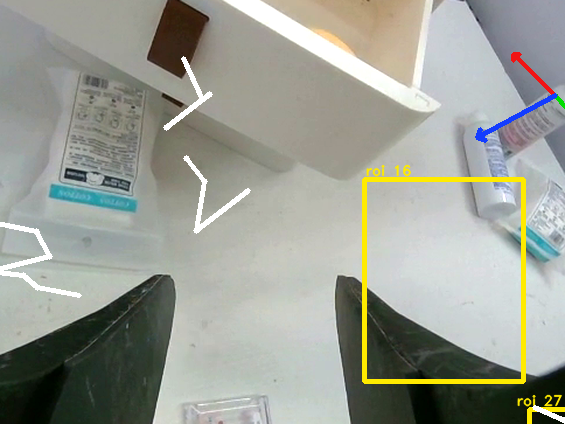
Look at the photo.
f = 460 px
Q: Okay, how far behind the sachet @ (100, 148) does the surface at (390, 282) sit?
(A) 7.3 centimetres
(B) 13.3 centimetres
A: (B)
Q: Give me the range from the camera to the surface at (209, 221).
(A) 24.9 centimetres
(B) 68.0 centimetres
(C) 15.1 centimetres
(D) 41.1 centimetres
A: (D)
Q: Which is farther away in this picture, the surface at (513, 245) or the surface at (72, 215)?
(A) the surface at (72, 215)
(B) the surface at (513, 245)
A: (B)
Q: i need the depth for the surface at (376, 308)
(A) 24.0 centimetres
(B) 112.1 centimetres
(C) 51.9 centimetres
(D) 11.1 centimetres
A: (D)
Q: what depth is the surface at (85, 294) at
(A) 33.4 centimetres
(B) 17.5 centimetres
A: (A)
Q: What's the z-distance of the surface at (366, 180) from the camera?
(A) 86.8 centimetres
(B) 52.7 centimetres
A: (B)
